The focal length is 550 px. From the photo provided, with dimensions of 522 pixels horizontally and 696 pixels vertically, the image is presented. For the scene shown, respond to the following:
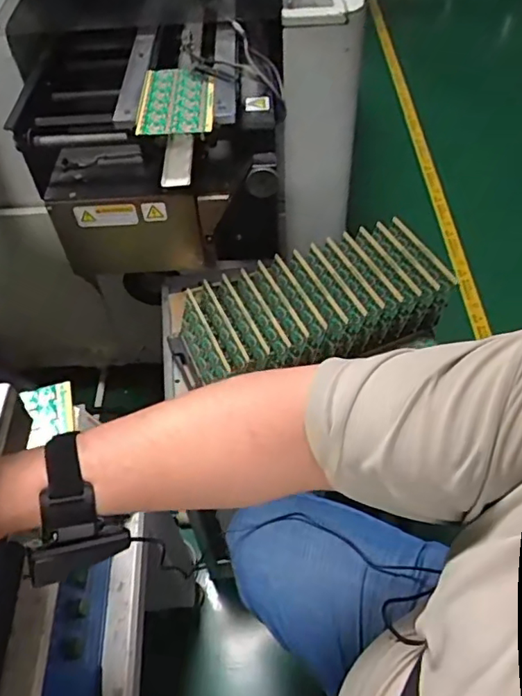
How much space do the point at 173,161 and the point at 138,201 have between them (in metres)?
0.15

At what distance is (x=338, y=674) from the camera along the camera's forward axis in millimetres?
669

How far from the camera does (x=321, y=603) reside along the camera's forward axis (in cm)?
67.4

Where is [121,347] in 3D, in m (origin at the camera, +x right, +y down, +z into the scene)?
(-0.372, -0.001, 1.466)

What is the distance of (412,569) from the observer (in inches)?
25.13

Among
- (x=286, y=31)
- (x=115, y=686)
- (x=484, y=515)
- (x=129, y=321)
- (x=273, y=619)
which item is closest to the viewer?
(x=484, y=515)

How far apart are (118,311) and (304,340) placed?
0.67m

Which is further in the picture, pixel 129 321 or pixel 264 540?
pixel 129 321

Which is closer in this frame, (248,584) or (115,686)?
(115,686)

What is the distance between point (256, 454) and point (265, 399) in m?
0.04

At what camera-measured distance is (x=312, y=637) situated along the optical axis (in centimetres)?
68.2

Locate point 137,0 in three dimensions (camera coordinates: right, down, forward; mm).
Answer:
(-242, -682, 1078)

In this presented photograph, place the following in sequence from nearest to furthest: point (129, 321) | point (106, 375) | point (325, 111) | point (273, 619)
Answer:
point (273, 619) < point (325, 111) < point (129, 321) < point (106, 375)

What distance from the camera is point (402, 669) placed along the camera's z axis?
43.9 cm

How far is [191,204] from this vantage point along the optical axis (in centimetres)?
90.0

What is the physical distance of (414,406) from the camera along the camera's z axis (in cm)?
36.2

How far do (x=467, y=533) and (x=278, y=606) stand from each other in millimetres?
394

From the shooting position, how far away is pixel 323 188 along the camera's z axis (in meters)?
1.25

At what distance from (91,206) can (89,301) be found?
1.486 feet

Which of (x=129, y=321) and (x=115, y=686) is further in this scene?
(x=129, y=321)

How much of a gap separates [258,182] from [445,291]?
346mm

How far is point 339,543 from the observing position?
68.8 centimetres

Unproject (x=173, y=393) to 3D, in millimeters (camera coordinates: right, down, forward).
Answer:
(-149, 78, 942)
